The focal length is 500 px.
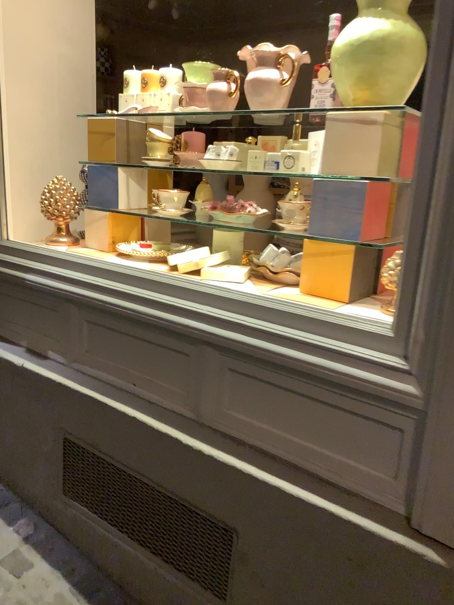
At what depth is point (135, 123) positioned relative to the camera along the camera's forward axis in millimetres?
1651

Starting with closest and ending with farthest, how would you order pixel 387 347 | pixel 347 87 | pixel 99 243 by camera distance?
pixel 387 347 < pixel 347 87 < pixel 99 243

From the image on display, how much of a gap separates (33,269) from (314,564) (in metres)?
1.17

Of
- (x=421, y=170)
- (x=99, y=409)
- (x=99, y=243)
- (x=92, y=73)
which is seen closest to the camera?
(x=421, y=170)

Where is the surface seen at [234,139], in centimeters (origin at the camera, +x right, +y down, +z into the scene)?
(3, -49, 158)

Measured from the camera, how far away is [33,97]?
71.0 inches

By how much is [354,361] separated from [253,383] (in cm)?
26

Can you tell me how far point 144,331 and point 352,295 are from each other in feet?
1.79

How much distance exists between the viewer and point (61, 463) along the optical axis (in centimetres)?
158

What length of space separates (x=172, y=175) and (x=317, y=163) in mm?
669

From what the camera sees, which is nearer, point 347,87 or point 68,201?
point 347,87

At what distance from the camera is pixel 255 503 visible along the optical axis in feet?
3.61

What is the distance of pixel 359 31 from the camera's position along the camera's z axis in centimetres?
115

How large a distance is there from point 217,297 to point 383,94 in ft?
2.00

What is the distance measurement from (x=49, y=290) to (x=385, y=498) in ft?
3.64

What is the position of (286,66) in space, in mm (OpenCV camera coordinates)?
(156, -597, 1308)

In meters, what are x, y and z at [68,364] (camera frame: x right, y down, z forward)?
(-0.49, 0.21, 1.56)

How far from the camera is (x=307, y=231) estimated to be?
4.26 feet

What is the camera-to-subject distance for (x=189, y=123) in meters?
1.66

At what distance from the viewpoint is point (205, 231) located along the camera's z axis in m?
2.12

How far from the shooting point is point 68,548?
1548 mm

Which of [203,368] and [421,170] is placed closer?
[421,170]

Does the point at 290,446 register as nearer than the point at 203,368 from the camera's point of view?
Yes
